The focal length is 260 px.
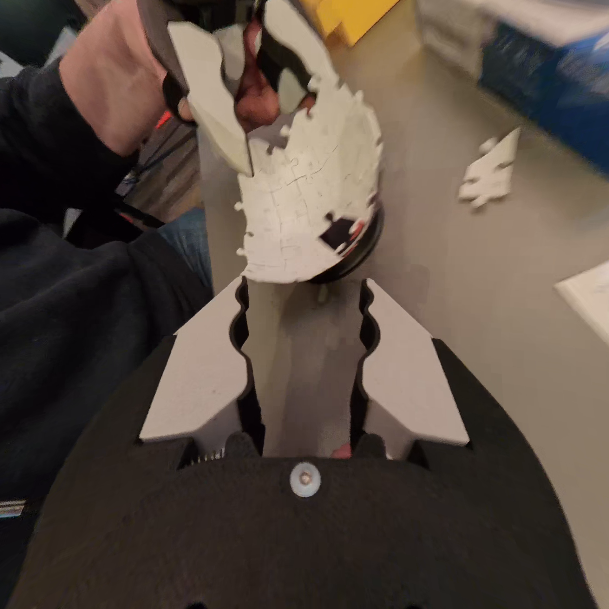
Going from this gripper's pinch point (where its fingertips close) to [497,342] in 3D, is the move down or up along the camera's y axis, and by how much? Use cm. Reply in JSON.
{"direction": "down", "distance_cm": 3.5}

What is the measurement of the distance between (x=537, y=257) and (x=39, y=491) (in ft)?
0.99

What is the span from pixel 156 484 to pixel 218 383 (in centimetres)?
2.6

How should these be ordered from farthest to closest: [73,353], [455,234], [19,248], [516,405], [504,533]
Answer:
1. [19,248]
2. [73,353]
3. [455,234]
4. [516,405]
5. [504,533]

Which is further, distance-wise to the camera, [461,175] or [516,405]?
[461,175]

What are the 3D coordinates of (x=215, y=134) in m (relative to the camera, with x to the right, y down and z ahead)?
(-0.056, -0.108, 0.163)

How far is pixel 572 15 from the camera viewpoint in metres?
0.11

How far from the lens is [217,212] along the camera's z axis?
0.33 meters

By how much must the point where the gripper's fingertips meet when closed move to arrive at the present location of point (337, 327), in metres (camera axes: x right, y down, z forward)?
(0.023, 0.032, 0.033)

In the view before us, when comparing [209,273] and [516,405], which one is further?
[209,273]

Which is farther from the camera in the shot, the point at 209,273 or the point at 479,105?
the point at 209,273

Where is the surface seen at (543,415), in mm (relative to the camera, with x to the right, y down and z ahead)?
(107, 50, 115)

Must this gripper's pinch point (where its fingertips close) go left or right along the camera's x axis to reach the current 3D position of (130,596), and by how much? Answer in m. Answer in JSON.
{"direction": "left", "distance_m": 0.026}

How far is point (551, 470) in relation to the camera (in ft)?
0.36

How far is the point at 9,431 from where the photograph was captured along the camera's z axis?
0.477 ft

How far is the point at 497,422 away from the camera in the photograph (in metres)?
0.06

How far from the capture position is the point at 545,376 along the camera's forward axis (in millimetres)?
118

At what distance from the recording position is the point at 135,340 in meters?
0.22

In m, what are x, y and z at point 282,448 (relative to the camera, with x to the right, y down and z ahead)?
(-0.015, 0.102, 0.181)

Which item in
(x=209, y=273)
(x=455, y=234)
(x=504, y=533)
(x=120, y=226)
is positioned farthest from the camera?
(x=120, y=226)

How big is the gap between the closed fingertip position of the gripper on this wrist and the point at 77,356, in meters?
0.17

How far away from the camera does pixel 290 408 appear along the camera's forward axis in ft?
0.61

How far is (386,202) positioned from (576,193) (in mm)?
101

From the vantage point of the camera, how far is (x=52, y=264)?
0.21 m

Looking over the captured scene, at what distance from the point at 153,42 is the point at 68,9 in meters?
3.84

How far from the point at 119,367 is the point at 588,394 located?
0.28 meters

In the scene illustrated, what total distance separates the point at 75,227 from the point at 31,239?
21.8cm
